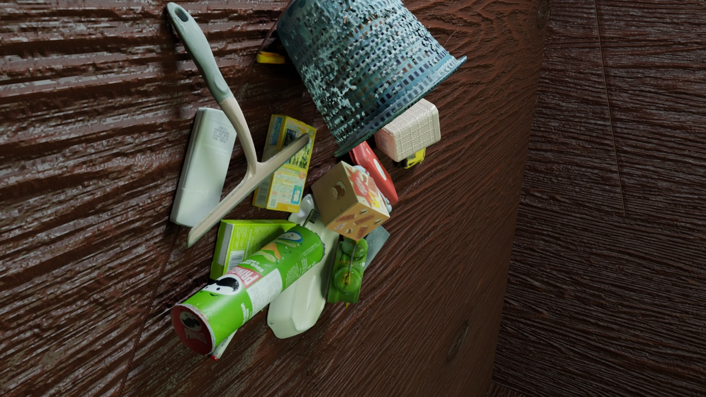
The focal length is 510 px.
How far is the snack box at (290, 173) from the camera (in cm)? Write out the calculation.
Edges: (292, 117), (272, 210)
Physical size across the view ≈ 14.5 cm
Apparent size = √((292 − 272)² + (210 − 117)²) = 95 px
Distance from the camera = focal length × physical size ÷ apparent size = 510 × 14.5 ÷ 95 = 77.8 cm
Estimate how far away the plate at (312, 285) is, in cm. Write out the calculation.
Edges: (311, 194), (278, 338)
Physical size across the view ≈ 26.2 cm
Apparent size = √((311 − 278)² + (338 − 194)²) = 148 px
Distance from the camera = focal length × physical size ÷ apparent size = 510 × 26.2 ÷ 148 = 90.3 cm
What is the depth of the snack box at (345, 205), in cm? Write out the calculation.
Edges: (326, 172), (370, 232)
Physical size across the view ≈ 12.8 cm
Apparent size = √((370 − 326)² + (232 − 172)²) = 74 px
Distance from the camera = focal length × physical size ÷ apparent size = 510 × 12.8 ÷ 74 = 88.2 cm
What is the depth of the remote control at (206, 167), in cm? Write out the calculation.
Edges: (220, 109), (190, 227)
Physical size across the view ≈ 15.2 cm
Apparent size = √((220 − 190)² + (227 − 109)²) = 122 px
Distance from the camera = focal length × physical size ÷ apparent size = 510 × 15.2 ÷ 122 = 63.5 cm
